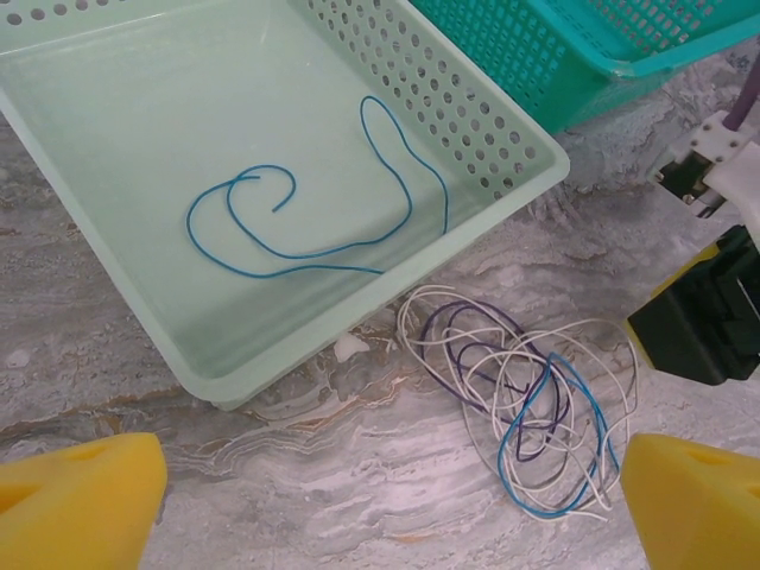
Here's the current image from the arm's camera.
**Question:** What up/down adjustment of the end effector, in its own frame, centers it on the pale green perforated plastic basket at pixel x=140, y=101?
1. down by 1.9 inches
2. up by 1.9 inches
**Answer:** 2

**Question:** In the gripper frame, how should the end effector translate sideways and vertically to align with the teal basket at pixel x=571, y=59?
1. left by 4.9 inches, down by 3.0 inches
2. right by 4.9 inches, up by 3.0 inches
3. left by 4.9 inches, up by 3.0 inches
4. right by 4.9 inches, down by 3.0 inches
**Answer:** 2

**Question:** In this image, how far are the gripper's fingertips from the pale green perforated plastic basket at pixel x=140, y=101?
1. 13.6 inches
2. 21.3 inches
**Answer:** 1

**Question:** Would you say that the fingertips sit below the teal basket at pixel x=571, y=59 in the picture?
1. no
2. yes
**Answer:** 2

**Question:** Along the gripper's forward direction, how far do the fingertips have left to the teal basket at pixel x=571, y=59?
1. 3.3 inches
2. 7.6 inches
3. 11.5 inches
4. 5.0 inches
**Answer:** 3

